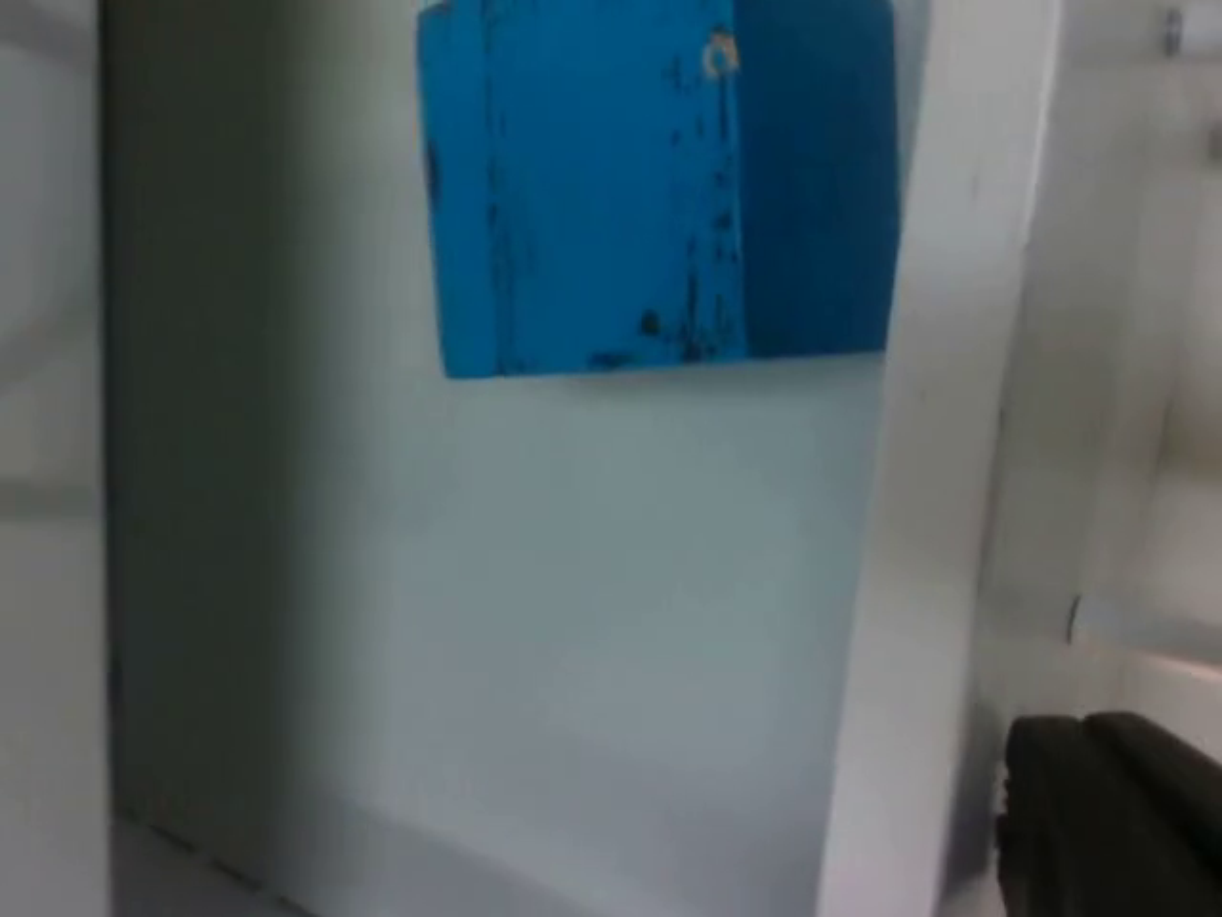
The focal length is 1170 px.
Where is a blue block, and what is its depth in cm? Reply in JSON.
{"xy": [659, 182], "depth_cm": 14.7}
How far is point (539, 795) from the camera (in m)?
0.237
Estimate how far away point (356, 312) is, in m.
0.249
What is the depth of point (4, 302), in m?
0.165
